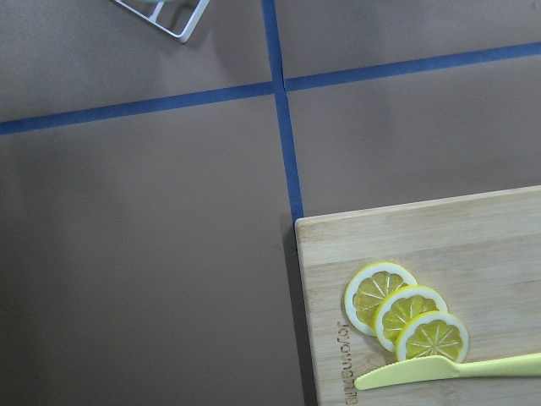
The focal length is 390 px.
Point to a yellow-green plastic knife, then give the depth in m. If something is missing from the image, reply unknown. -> (447, 370), 0.31m
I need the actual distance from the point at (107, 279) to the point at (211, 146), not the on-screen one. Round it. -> 0.14m
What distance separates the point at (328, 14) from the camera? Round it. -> 0.31m
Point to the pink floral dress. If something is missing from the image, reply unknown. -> unknown
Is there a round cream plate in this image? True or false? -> false
